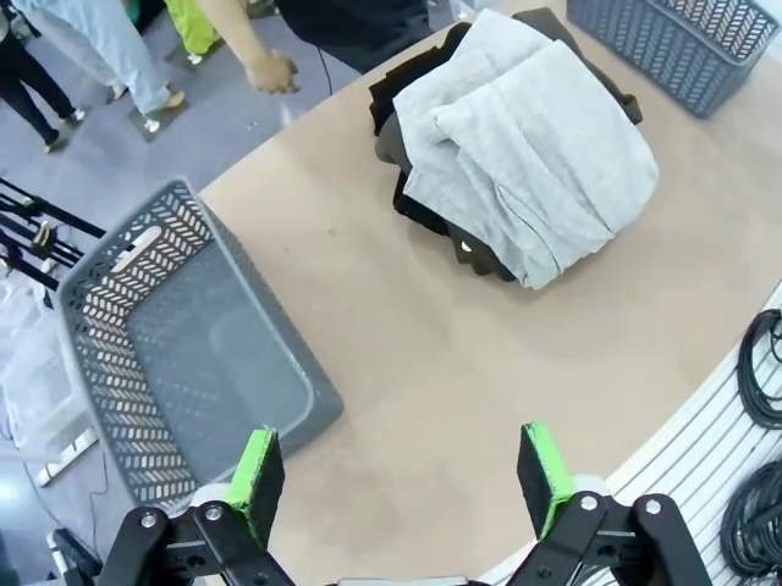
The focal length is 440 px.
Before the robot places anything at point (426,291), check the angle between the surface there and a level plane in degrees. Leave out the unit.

0

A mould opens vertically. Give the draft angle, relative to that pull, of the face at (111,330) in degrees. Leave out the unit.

1

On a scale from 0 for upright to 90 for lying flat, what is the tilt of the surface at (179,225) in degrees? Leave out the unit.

4

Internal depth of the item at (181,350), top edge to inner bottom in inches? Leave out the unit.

4.9

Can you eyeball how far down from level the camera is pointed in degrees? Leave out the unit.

70

